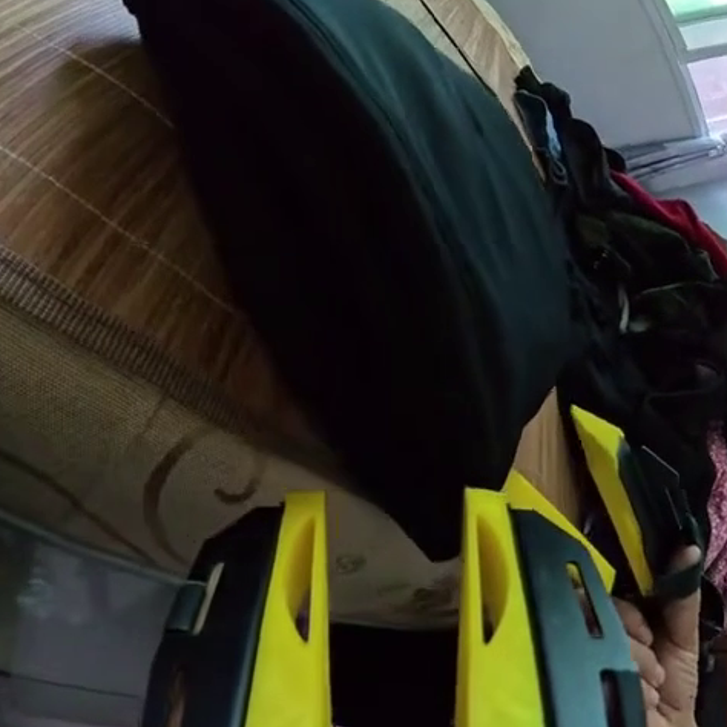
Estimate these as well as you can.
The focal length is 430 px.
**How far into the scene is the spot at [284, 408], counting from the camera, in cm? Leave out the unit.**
20.0

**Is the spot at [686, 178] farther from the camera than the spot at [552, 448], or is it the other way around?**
spot at [686, 178]

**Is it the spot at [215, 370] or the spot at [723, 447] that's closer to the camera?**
spot at [215, 370]

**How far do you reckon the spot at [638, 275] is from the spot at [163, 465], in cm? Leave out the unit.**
93.7

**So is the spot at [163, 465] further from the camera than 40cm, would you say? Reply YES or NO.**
NO

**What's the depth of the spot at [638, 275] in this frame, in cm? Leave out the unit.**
80.4

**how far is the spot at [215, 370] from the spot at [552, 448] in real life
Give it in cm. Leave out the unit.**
43.7

